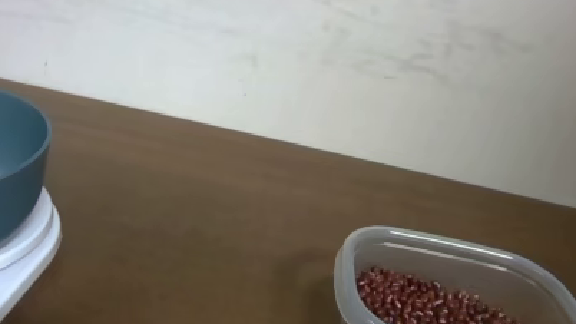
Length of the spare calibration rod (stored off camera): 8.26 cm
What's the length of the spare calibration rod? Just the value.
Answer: 8.26 cm
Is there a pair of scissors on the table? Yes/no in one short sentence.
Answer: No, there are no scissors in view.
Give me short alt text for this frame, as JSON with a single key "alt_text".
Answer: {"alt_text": "Brown tabletop against a white wall, with a clear container of small red beans and part of a blue bowl on a white base"}
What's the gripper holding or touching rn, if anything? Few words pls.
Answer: Nothing visible
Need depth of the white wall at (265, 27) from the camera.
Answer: 22.6 inches
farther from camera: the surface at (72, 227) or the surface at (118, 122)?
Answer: The surface at (118, 122)
